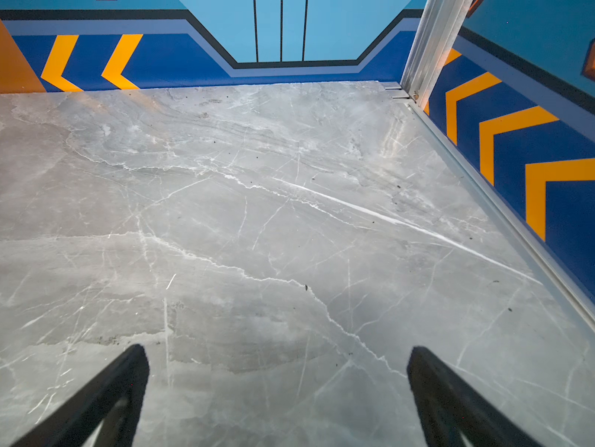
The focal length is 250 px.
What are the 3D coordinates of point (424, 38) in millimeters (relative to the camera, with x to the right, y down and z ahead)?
(184, -251, 368)

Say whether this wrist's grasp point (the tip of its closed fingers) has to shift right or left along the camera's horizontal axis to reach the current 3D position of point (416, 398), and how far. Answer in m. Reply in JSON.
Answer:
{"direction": "right", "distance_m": 0.047}

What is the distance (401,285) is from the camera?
0.19m

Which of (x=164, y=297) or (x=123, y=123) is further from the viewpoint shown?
(x=123, y=123)

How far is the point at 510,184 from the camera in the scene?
29.4 centimetres

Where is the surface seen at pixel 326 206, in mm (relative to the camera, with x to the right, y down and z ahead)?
(26, -15, 231)

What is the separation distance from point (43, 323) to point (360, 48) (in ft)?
1.55

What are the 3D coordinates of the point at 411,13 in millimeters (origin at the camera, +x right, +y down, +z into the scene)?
(166, -287, 370)

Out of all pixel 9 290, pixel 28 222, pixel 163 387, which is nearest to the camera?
pixel 163 387

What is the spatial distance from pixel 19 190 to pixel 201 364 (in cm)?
23.7

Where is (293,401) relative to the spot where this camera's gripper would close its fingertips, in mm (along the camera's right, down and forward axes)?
(1, 45, 48)

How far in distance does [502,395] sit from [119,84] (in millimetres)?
533

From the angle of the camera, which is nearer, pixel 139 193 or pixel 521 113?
pixel 139 193

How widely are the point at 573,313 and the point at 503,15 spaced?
29.4cm

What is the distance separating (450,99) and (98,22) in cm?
49.2

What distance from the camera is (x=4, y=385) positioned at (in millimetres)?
136

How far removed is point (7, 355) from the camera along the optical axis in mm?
144

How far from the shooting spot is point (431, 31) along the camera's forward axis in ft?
1.18

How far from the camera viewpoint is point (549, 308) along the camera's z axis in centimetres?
19.1

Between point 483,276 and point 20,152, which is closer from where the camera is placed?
point 483,276

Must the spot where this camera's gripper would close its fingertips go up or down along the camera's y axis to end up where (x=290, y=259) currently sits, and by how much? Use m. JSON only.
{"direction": "up", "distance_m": 0.023}

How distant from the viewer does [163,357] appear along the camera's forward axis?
151mm

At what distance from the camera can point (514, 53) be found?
0.28 m

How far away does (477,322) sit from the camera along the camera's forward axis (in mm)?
180

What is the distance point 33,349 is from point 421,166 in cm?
35.0

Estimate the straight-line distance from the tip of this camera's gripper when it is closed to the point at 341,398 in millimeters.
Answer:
73

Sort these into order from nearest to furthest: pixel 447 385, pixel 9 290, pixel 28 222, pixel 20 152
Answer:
pixel 447 385 < pixel 9 290 < pixel 28 222 < pixel 20 152
